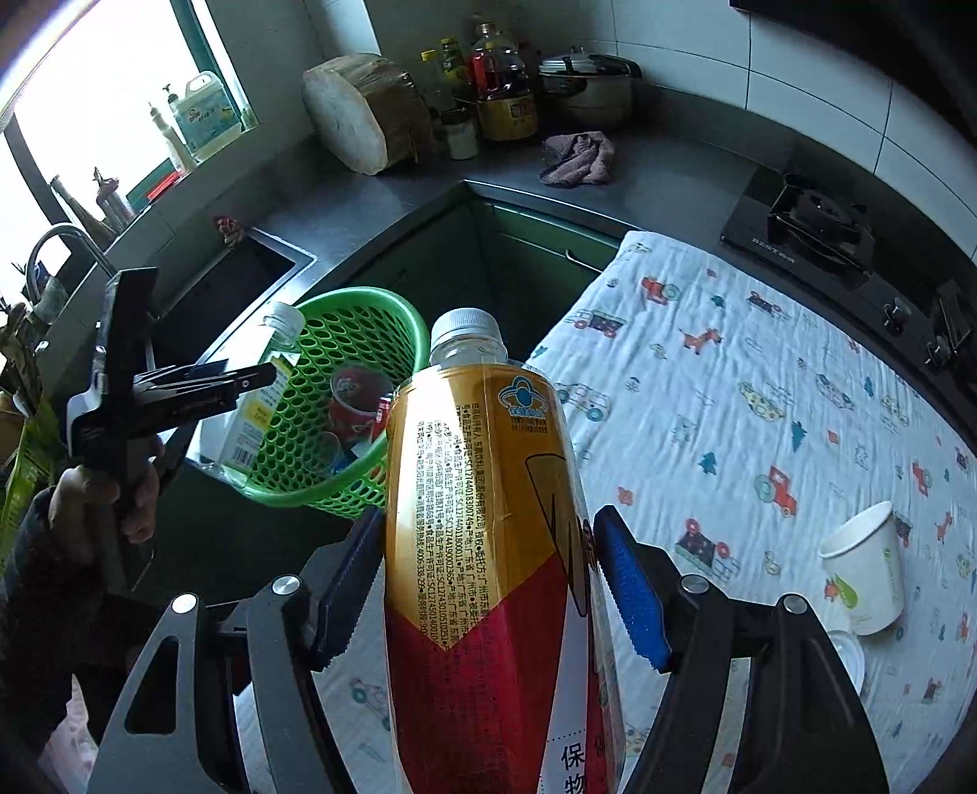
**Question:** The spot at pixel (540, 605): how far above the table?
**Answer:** Its height is 172 mm.

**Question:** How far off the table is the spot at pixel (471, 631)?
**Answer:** Its height is 177 mm.

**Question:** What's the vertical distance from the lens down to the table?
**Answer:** It's 264 mm up.

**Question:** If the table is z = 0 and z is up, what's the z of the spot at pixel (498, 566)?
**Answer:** It's 177 mm up.

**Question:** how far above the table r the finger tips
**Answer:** I'd estimate 136 mm.

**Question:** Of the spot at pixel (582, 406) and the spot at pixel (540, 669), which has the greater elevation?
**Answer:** The spot at pixel (540, 669) is higher.

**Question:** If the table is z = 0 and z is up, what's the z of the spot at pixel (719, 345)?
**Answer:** It's 0 mm up.

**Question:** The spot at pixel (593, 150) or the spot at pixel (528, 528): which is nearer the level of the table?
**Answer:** The spot at pixel (593, 150) is lower.

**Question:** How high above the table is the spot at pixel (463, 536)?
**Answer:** Its height is 178 mm.

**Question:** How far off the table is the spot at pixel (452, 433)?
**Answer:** It's 180 mm up.

